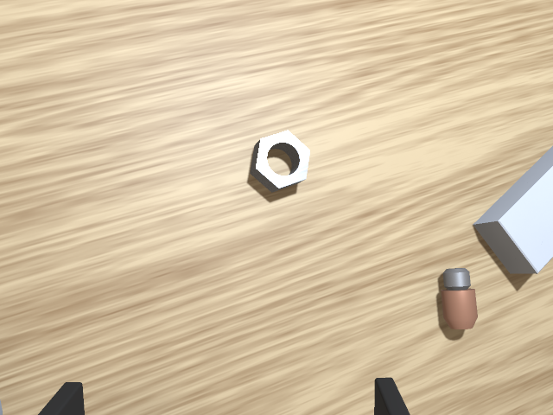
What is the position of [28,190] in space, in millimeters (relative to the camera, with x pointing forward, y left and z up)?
(287, 139, 9)

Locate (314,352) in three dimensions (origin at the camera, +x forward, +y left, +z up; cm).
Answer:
(31.9, -2.4, -9.0)

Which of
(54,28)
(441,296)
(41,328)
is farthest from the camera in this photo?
(441,296)

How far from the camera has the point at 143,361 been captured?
29.2 centimetres

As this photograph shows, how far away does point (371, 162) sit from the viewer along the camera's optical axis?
1.131 ft

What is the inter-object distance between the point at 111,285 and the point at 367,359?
16.5cm

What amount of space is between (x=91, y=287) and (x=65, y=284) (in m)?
0.014

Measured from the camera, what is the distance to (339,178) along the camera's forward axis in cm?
33.7

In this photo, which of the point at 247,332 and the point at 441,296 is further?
the point at 441,296

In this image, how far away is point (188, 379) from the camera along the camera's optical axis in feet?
0.974

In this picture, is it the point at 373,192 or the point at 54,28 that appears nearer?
the point at 54,28

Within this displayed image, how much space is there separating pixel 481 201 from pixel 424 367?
0.123 m

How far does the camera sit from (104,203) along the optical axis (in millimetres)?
296

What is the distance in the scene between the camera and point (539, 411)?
356mm

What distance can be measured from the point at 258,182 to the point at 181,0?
12.5 centimetres

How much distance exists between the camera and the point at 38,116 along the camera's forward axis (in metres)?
0.293

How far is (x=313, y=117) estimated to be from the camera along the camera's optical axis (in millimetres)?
338
